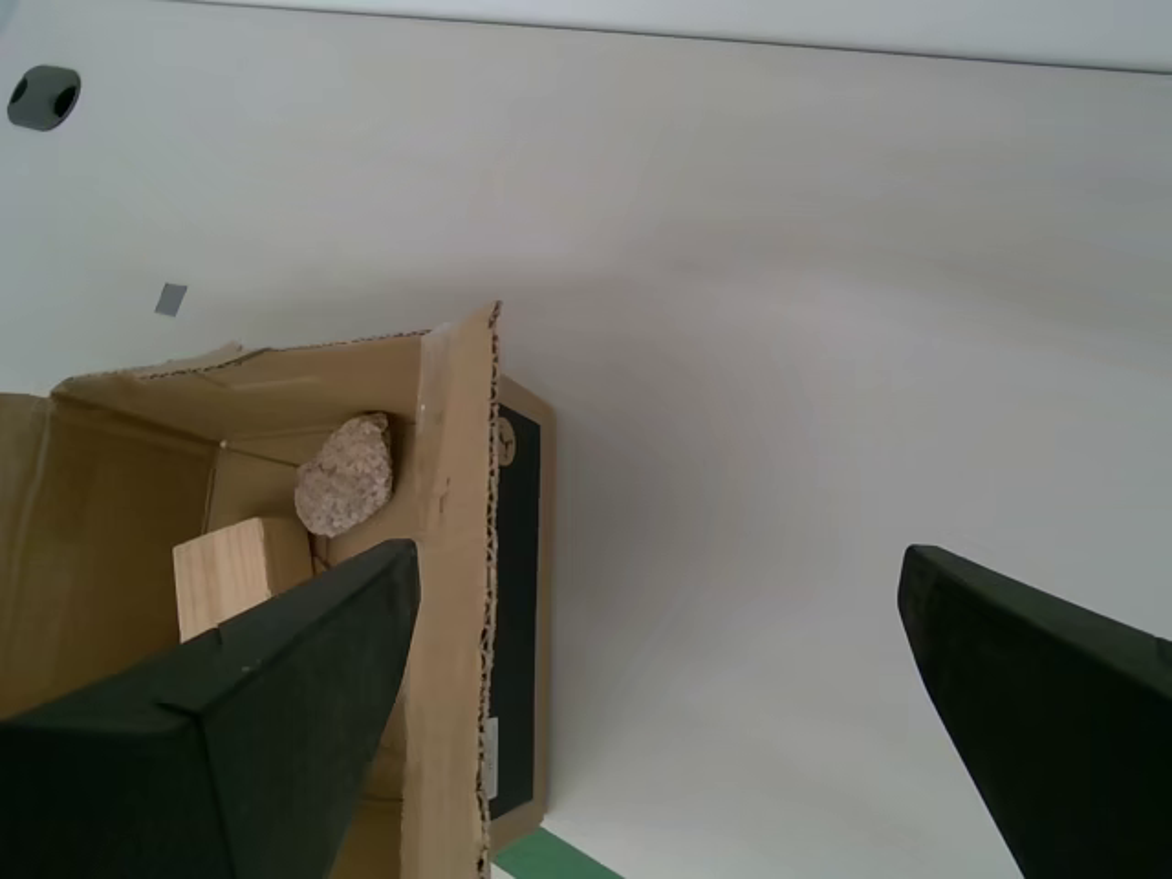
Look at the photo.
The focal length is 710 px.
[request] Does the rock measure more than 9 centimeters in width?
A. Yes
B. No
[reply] B
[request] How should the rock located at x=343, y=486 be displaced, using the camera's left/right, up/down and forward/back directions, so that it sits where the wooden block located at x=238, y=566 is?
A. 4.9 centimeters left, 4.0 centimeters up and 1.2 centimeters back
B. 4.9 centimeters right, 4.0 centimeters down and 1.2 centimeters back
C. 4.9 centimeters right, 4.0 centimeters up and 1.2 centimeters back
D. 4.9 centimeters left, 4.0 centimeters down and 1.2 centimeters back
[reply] D
